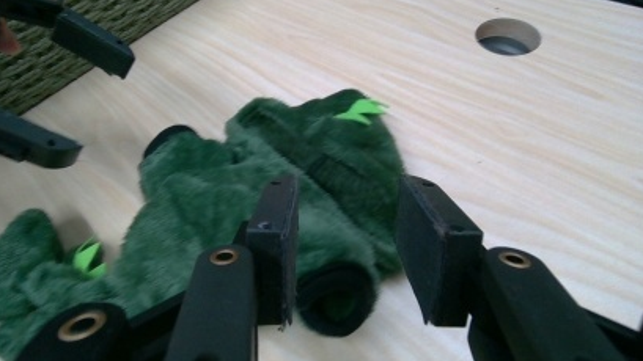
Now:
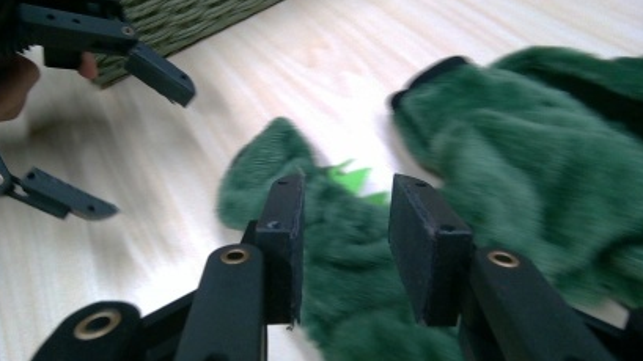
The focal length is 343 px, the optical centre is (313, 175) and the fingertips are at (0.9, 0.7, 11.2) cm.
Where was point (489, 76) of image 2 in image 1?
[200, 139]
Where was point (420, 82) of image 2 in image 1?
[147, 154]
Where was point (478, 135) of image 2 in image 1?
[168, 201]
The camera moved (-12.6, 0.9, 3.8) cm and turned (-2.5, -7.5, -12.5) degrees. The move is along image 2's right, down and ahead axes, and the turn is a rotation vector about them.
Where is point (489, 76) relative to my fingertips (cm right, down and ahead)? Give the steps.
Match in image 1: (200, 139)
Lens distortion: small
With the camera's turn undone = (200, 139) rotated by (2.5, 7.5, 12.5) degrees = (259, 107)
Disparity in x = 259 − 489 = -230 px
Pixels from centre = 259 − 313 = -54 px
Depth = (focal length × move right − pixels from centre × move ahead) ÷ disparity = (343 × (-12.6) − (-54) × 3.8) ÷ (-230) = (-4321.8 − (-205.2)) ÷ (-230) = -4116.6 ÷ (-230) = 17.9 cm
Right of the camera = (x − centre x) × depth ÷ focal length = (489 − 313) × 17.9 ÷ 343 = 9.2 cm
Down from the camera = (y − centre y) × depth ÷ focal length = (76 − 175) × 17.9 ÷ 343 = -5.2 cm
From the fingertips = (right, down, depth) − fingertips = (9.2, -5.2, 17.9) − (0.9, 0.7, 11.2) = (8.3, -5.9, 6.7) cm
Would closing now pinch that exact spot? no
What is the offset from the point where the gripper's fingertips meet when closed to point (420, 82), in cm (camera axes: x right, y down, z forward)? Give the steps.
Match in image 1: (147, 154)
Lens distortion: small
With the camera's turn undone = (147, 154) rotated by (2.5, 7.5, 12.5) degrees = (208, 111)
Disparity in x = 208 − 420 = -212 px
Pixels from centre = 208 − 313 = -105 px
Depth = (focal length × move right − pixels from centre × move ahead) ÷ disparity = (343 × (-12.6) − (-105) × 3.8) ÷ (-212) = (-4321.8 − (-399)) ÷ (-212) = -3922.8 ÷ (-212) = 18.5 cm
Right of the camera = (x − centre x) × depth ÷ focal length = (420 − 313) × 18.5 ÷ 343 = 5.8 cm
Down from the camera = (y − centre y) × depth ÷ focal length = (82 − 175) × 18.5 ÷ 343 = -5.0 cm
From the fingertips = (right, down, depth) − fingertips = (5.8, -5.0, 18.5) − (0.9, 0.7, 11.2) = (4.9, -5.7, 7.3) cm
Would closing now pinch that exact spot? no
